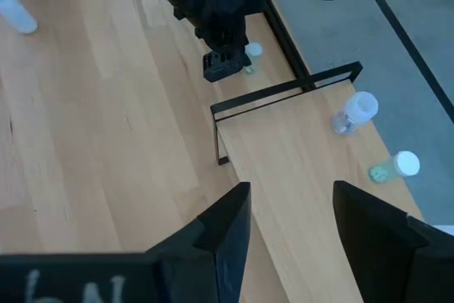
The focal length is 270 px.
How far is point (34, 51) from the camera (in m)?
0.47
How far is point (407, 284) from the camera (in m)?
0.06
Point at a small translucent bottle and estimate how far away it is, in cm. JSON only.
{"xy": [360, 109], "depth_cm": 29.9}
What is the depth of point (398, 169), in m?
0.29
